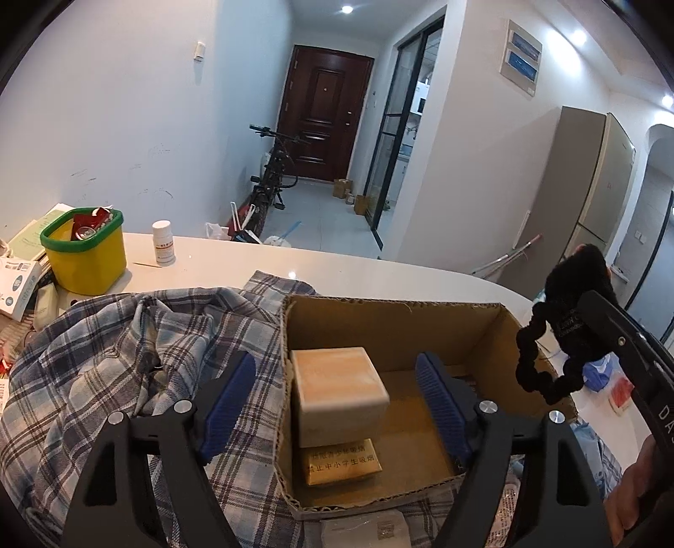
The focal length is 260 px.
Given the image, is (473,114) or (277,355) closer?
(277,355)

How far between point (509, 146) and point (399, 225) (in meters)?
0.965

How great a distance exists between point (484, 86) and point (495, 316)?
1.598 m

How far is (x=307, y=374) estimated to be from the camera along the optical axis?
130mm

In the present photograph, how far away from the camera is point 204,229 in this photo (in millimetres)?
1434

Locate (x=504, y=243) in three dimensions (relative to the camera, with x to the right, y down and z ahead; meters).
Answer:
(1.258, -0.310, 1.638)

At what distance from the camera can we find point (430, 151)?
1.268m

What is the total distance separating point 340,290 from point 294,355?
8.97 inches

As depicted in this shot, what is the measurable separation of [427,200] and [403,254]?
38.8cm

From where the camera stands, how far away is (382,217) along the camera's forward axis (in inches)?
107.41

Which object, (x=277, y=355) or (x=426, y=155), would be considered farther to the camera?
(x=426, y=155)

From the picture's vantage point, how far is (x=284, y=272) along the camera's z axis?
37.5 cm

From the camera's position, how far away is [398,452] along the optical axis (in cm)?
17.8

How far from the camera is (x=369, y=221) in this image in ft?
8.988

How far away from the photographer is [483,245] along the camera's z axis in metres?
1.639

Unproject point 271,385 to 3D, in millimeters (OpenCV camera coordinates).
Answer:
(-59, 91, 218)

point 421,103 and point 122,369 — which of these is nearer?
point 122,369

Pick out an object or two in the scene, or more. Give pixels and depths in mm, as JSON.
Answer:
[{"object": "plaid shirt", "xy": [127, 363], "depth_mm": 162}, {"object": "cardboard box", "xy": [396, 321], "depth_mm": 194}, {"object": "pale wooden block", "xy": [339, 396], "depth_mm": 119}, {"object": "flat gold packet", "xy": [343, 466], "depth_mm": 137}]
